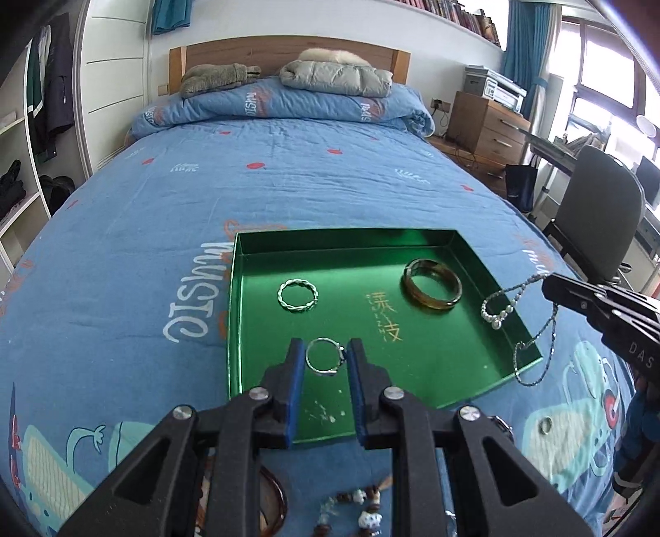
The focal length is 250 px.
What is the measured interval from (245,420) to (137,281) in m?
0.28

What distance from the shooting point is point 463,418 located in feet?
0.19

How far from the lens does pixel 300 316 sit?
0.24 meters

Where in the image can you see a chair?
(598, 223)

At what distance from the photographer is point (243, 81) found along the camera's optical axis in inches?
36.60

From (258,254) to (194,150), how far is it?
1.858 ft

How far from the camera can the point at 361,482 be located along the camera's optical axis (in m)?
0.14

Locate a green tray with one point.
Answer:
[235,314]

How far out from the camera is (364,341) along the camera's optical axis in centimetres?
22.9

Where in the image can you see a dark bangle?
[432,285]

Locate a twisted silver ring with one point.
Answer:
(298,294)

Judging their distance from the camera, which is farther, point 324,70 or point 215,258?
point 324,70

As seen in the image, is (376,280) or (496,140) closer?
(376,280)

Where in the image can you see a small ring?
(545, 426)

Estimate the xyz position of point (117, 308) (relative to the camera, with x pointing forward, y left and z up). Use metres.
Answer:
(0.216, 0.240, -0.034)

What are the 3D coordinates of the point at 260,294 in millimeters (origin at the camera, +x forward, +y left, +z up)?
(255, 68, -16)

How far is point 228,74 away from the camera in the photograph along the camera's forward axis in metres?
0.85

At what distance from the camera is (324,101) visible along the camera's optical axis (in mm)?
979

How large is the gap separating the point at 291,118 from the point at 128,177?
0.81 m

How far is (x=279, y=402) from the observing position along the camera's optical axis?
0.230 feet

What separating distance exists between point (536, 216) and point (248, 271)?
208.4 cm

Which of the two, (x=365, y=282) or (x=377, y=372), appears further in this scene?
(x=365, y=282)

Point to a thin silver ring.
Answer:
(325, 356)
